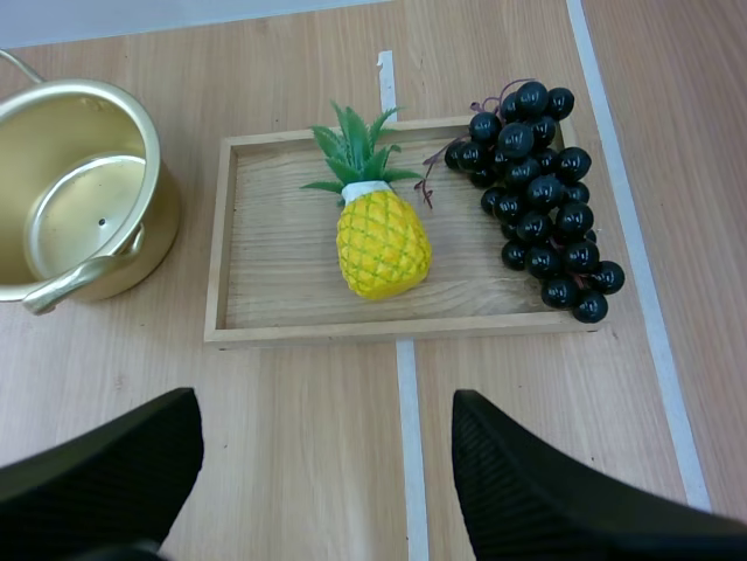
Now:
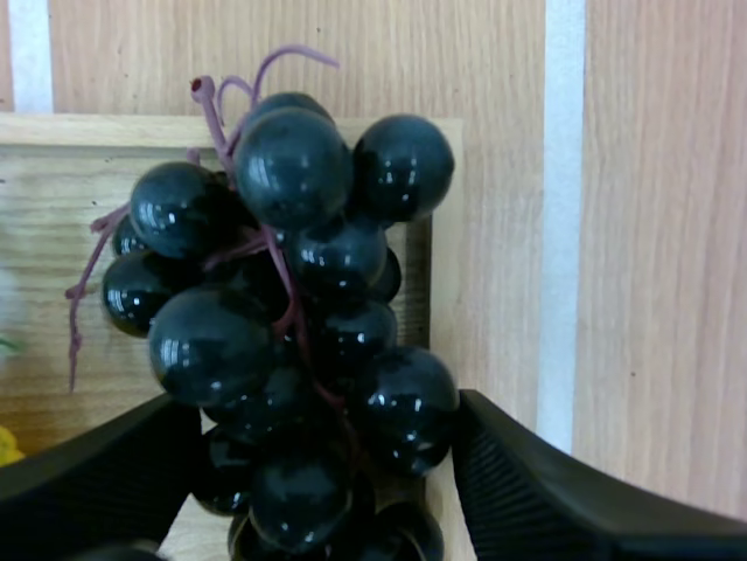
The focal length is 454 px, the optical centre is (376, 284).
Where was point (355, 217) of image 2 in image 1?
[546, 115]
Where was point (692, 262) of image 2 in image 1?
[674, 159]
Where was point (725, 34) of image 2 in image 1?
[659, 82]
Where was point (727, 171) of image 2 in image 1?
[677, 125]
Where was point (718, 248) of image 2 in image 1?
[683, 152]
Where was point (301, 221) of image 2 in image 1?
[536, 109]
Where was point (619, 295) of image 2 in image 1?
[645, 174]
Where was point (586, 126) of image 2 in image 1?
[613, 117]
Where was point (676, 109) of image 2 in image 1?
[648, 107]
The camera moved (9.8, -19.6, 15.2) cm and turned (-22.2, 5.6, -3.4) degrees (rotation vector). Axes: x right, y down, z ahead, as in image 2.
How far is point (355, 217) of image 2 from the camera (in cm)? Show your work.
Same point in image 1: (546, 115)
Lens distortion: small
With the camera's turn undone = (546, 115) rotated by (22.2, -5.6, 3.4) degrees = (551, -108)
Parallax in y = -108 - 217 = -325 px
Pixels from centre = -108 - 284 = -392 px
Depth = (focal length · move down - pixels from centre · move ahead) / parallax = (454 · (-19.6) - (-392) · 15.2) / (-325) = (-8898.4 - (-5958.4)) / (-325) = -2940 / (-325) = 9.0 cm
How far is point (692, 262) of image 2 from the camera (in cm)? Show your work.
Same point in image 1: (674, 159)
Lens distortion: small
With the camera's turn undone = (674, 159) rotated by (22.2, -5.6, 3.4) degrees = (677, -27)
Parallax in y = -27 - 262 = -289 px
Pixels from centre = -27 - 284 = -311 px
Depth = (focal length · move down - pixels from centre · move ahead) / parallax = (454 · (-19.6) - (-311) · 15.2) / (-289) = (-8898.4 - (-4727.2)) / (-289) = -4171.2 / (-289) = 14.4 cm
